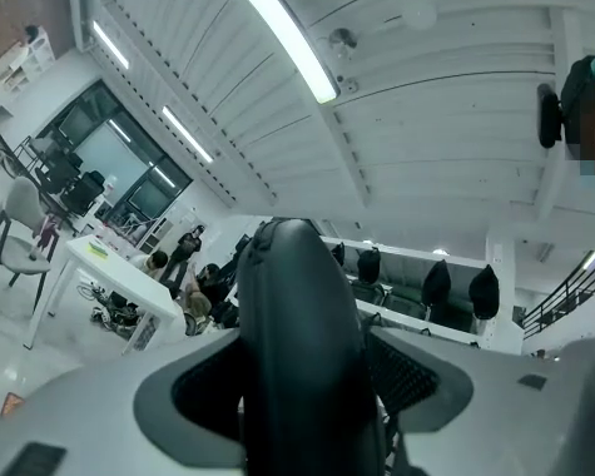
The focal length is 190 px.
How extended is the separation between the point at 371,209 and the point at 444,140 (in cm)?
122.8

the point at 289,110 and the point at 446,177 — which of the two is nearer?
the point at 446,177

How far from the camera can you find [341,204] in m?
2.821

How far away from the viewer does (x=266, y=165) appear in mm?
2965

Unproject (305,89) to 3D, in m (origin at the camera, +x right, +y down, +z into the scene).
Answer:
(0.056, -1.306, 1.409)

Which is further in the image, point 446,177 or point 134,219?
point 134,219

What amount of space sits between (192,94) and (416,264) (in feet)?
11.777

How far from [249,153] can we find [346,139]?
1702mm

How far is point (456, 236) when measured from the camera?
199.4cm

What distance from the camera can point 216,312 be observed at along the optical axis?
1714mm

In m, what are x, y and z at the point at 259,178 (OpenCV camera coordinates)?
(-0.698, -1.102, 3.382)

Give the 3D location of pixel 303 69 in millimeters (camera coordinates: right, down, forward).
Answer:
(34, -1209, 1089)

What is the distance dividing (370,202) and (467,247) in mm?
1505

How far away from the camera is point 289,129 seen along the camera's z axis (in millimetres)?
2114

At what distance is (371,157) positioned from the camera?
6.092ft

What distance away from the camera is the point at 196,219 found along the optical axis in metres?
4.017

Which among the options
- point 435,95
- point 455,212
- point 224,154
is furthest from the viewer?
point 224,154

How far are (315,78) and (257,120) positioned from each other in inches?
52.94

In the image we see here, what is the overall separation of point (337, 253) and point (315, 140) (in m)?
1.454

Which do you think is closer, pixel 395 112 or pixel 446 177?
pixel 395 112

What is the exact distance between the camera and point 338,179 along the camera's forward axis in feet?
7.908

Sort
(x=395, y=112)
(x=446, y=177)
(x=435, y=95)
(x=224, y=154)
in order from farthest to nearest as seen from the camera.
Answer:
1. (x=224, y=154)
2. (x=446, y=177)
3. (x=395, y=112)
4. (x=435, y=95)

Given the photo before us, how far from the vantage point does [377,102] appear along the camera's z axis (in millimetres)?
1343
